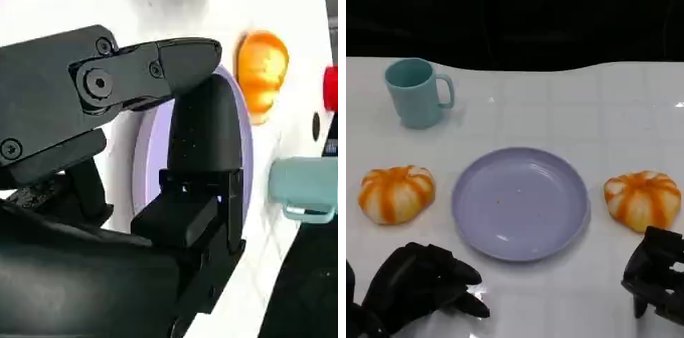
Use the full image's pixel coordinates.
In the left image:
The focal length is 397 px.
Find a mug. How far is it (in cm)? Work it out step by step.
Location: (312, 186)
Opposite edges: (308, 157), (308, 222)
Size in pixels = 222 − 157 = 65 px
Actual size ≈ 9.1 cm
Distance from the camera = focal length × actual size / size in pixels = 397 × 9.1 / 65 = 55.6 cm
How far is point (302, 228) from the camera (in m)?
1.107
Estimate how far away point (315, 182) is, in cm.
51.9
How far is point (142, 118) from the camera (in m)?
0.300
